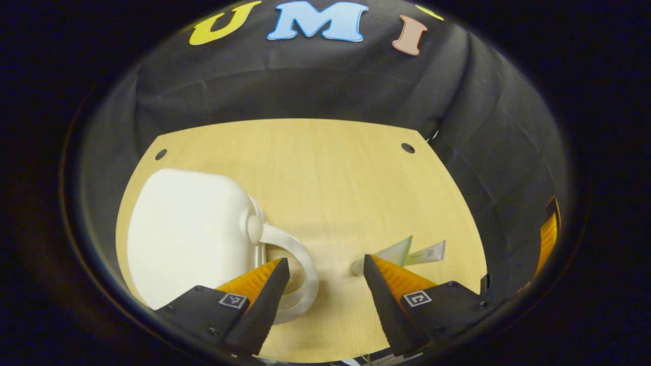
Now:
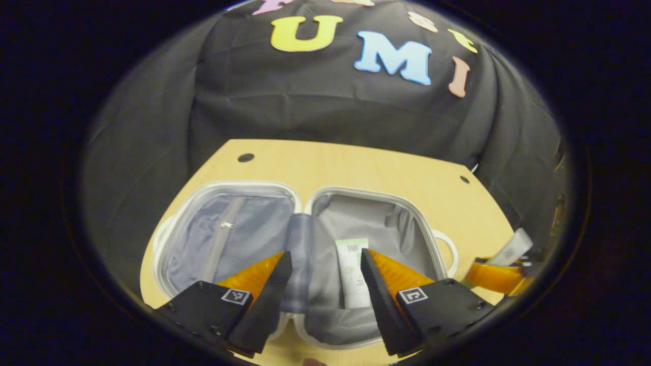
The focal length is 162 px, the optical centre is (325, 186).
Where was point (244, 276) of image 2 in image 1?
on the gripper
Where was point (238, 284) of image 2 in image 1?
on the gripper
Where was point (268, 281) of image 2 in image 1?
on the gripper
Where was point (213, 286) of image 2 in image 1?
on the gripper
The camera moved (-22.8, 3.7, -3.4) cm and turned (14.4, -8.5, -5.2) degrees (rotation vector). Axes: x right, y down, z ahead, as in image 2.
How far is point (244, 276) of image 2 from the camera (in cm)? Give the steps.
In image 1: it moves with the camera, so can't triangulate
Estimated depth ≈ 8.4 cm
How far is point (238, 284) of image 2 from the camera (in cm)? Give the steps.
In image 1: it moves with the camera, so can't triangulate
Estimated depth ≈ 7.1 cm
